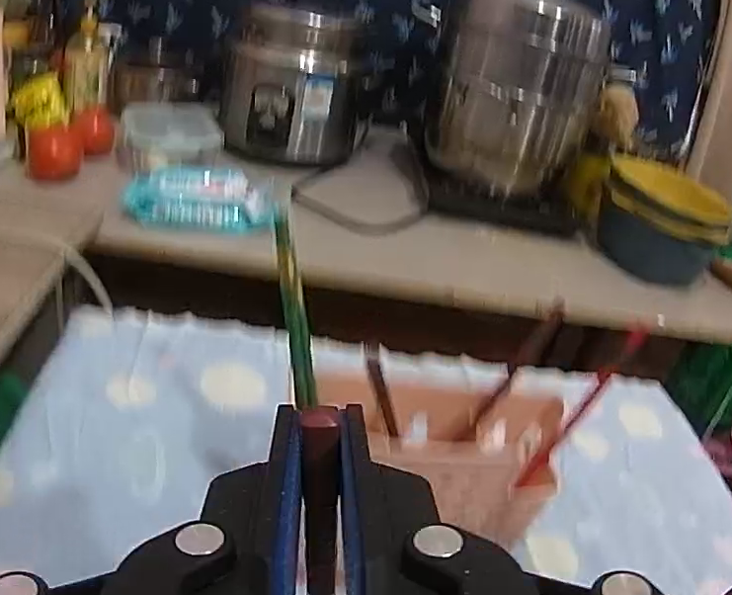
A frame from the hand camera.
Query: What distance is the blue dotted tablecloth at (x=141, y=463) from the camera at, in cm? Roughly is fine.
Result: about 44 centimetres
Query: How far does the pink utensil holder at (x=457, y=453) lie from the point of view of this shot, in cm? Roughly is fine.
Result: about 33 centimetres
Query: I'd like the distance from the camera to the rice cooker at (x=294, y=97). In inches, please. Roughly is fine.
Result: about 36 inches
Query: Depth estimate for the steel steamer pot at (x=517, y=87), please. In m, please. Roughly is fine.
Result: about 0.85 metres
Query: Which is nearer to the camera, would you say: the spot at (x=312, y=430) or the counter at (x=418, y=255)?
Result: the spot at (x=312, y=430)
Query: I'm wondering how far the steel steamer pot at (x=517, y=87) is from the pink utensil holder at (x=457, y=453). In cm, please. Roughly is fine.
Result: about 68 centimetres
